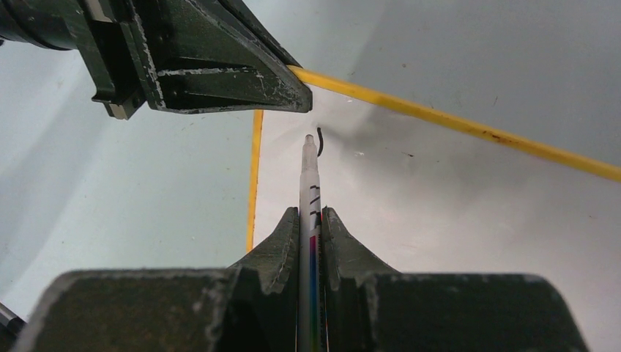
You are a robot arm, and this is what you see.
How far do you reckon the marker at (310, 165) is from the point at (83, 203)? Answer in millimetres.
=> 331 mm
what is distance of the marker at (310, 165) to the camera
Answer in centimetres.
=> 16.1 cm
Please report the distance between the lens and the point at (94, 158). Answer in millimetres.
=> 366 mm
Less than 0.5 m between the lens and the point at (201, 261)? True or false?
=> true
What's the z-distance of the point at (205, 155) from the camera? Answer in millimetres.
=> 357 mm
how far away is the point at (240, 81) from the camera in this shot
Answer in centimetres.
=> 17.0 cm
